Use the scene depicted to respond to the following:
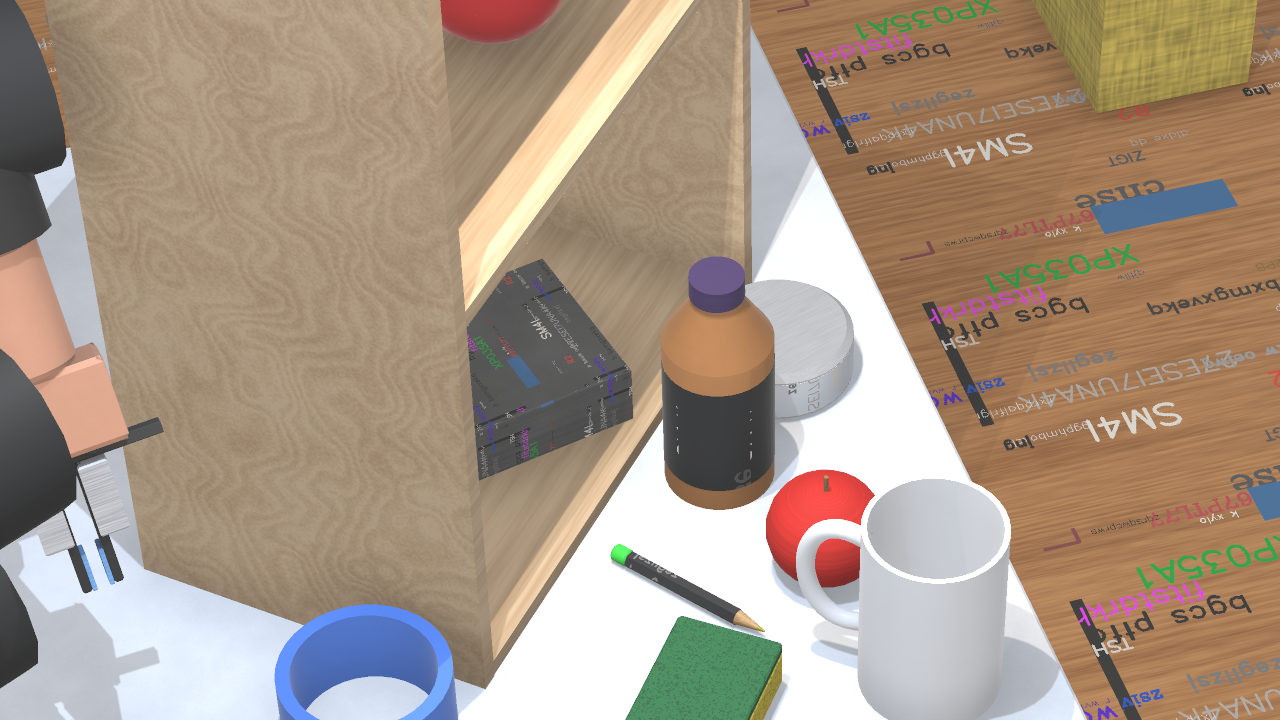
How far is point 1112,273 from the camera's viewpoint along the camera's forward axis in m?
3.119

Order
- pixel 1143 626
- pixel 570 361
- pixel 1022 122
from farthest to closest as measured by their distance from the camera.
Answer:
pixel 1022 122 > pixel 1143 626 > pixel 570 361

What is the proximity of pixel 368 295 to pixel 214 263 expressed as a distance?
0.087m

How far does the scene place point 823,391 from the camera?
81.46 inches

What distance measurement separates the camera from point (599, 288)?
2.144m

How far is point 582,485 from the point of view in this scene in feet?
6.664

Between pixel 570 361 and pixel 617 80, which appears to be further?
pixel 570 361

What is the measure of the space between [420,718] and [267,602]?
0.498 ft

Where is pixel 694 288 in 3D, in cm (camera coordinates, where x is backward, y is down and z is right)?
(-194.3, -3.7, 2.9)

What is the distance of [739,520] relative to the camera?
202.4cm

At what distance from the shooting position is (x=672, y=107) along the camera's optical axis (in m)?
2.076

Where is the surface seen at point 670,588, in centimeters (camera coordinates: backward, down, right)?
(-198.2, 12.2, 1.6)

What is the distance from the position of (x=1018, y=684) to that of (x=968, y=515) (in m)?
0.101

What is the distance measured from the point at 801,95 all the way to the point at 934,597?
1.495 meters

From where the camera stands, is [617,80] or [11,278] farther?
[617,80]

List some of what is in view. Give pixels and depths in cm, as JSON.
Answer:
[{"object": "pencil", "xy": [682, 587], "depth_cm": 197.7}, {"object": "bottle", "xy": [718, 391], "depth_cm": 196.6}]

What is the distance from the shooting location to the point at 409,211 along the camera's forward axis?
1.718 m

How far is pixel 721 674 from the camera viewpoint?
1.906 meters
